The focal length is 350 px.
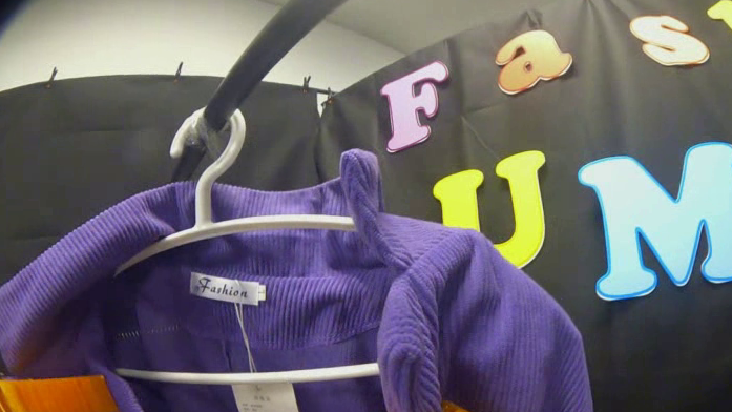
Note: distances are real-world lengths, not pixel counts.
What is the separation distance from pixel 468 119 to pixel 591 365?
80.6 centimetres

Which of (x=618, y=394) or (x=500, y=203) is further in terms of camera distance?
(x=500, y=203)

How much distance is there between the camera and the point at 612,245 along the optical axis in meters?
0.554

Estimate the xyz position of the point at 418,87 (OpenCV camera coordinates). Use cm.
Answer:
(16.7, -47.8, 111.8)

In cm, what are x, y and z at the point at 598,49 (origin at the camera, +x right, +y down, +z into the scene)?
(56.7, -49.9, 64.2)

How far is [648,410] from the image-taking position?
385mm

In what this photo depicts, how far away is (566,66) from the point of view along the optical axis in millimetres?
707

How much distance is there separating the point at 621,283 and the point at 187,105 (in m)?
1.618

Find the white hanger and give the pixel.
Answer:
[248,225]

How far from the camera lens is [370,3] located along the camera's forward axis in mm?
2249

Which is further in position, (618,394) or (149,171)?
(149,171)

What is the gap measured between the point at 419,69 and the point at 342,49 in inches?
72.68

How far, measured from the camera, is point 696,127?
438mm

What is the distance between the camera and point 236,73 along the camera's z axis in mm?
151

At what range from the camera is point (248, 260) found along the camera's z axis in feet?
0.650

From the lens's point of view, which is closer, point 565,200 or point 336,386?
point 336,386

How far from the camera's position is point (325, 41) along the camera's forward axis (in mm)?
2517

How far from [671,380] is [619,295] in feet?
0.841
